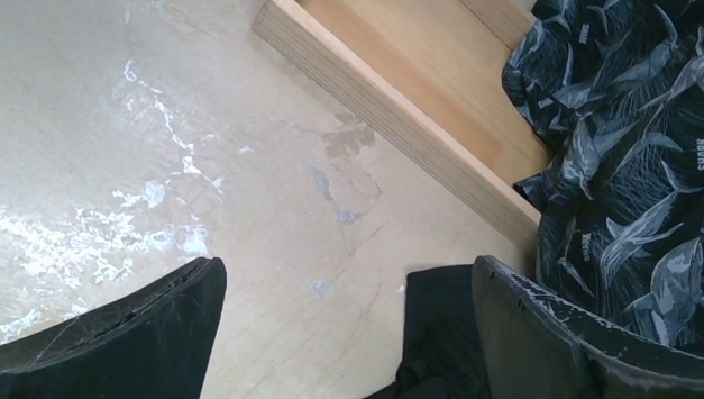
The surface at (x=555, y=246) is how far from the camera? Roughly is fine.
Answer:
Around 18 inches.
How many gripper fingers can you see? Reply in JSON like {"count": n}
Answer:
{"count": 2}
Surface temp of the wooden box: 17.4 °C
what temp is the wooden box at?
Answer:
17.4 °C
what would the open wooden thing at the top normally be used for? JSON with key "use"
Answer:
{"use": "holding or storing items"}
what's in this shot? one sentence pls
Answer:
Looking down past two dark gripper fingers at a worn, pale surface with a shallow wooden box or tray, a black fabric with a grey feather-like print hanging over it, and some plain black cloth near the bottom.
